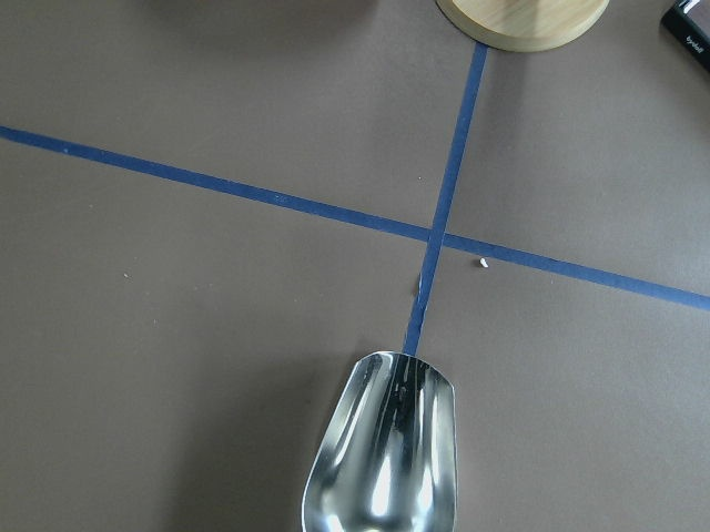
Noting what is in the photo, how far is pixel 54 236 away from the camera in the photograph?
1.243 ft

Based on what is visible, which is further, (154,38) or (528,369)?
(154,38)

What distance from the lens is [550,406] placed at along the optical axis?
0.367 m

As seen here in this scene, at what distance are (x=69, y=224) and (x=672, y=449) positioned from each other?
0.468 m

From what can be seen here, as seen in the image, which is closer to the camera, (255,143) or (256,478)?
(256,478)

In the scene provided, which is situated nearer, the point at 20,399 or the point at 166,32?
the point at 20,399

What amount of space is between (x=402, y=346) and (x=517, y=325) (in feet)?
0.281

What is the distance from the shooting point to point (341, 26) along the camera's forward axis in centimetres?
40.2

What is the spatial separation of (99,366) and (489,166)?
322 mm

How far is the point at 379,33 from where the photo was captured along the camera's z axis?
40.1 centimetres

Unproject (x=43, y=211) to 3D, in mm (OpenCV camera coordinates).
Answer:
(-233, -40, 381)

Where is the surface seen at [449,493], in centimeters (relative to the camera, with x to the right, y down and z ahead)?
(6.1, 15.1, 33.7)

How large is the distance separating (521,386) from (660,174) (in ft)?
0.634

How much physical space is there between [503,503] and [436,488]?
59 millimetres

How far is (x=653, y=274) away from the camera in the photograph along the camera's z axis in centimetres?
38.0

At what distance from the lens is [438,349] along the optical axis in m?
0.371

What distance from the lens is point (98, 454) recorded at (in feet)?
1.180

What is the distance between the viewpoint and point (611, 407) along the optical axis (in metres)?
0.367

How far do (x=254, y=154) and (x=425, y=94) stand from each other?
0.139 metres

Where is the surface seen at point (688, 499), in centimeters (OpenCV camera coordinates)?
(23.4, 16.6, 36.0)

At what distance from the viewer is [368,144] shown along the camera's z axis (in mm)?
390
